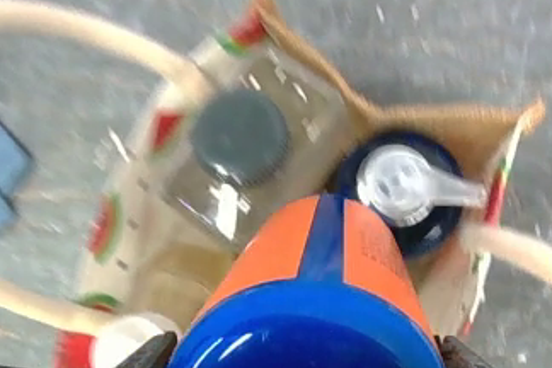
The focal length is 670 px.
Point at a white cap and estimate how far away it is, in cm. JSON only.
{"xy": [115, 345], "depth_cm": 23.9}
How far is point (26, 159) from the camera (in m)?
0.439
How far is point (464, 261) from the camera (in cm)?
27.3
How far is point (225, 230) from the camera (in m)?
0.258
